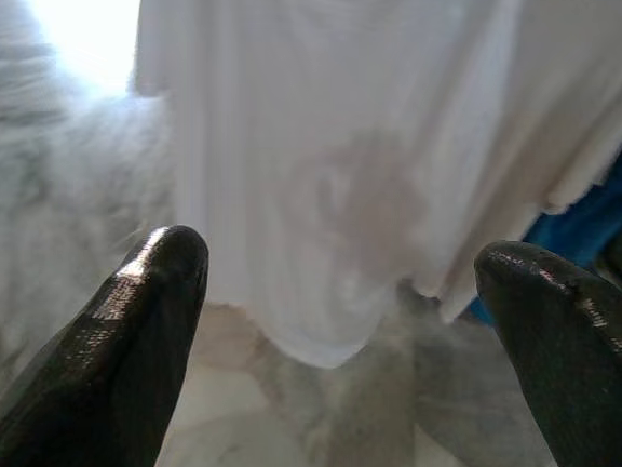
How far back from the lens is the spot at (346,3)?
[A] 772 mm [B] 1427 mm [C] 417 mm
Answer: C
How far back from the lens is the spot at (472,168)?
[A] 448 mm [B] 943 mm [C] 101 mm [D] 213 mm
Answer: A
How far back from the lens is the spot at (498,225)?
[A] 378 mm [B] 644 mm
Answer: B
How far back from the lens is the spot at (58,287)?
[A] 1386 mm [B] 876 mm
Answer: B
